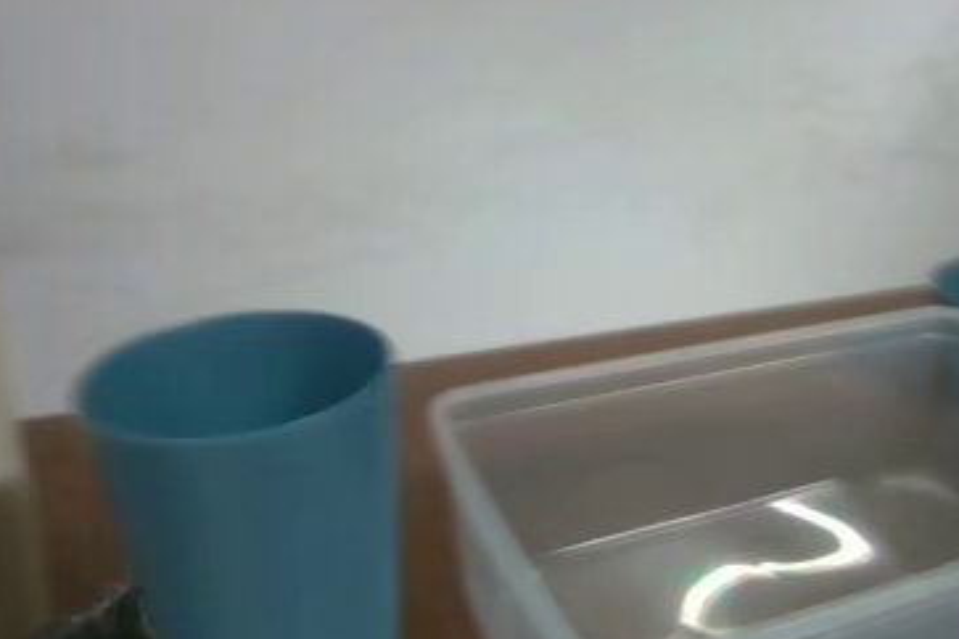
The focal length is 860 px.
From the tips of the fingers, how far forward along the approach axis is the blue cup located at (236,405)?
181 mm

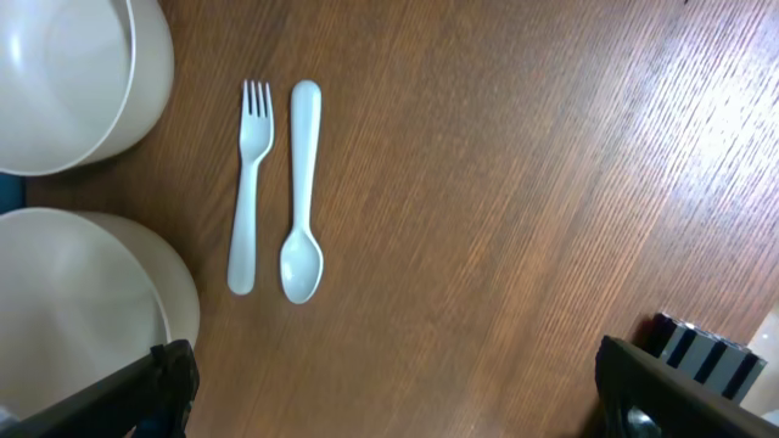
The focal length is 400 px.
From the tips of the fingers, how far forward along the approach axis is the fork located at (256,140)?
215 mm

